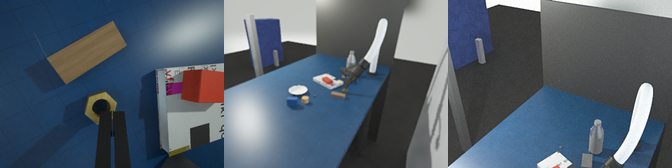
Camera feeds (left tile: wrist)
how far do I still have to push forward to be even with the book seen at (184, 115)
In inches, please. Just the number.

0.9

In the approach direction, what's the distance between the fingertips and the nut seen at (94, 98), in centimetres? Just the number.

1.5

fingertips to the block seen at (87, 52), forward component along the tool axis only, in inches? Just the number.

1.6

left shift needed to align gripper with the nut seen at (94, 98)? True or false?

true

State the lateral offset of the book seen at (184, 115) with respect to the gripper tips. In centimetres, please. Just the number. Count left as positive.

-10.2

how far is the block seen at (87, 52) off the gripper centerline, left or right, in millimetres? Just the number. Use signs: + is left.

+26

